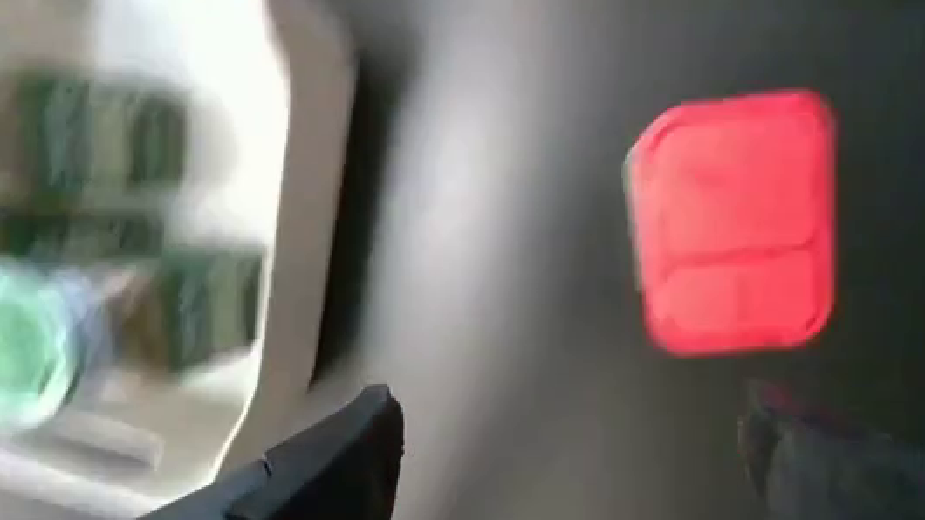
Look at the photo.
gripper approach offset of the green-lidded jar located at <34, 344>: 43 mm
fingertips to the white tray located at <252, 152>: 202 mm
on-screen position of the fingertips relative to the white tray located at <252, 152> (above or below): below
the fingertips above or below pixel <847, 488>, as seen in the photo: above
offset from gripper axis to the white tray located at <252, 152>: left 125 mm, up 39 mm
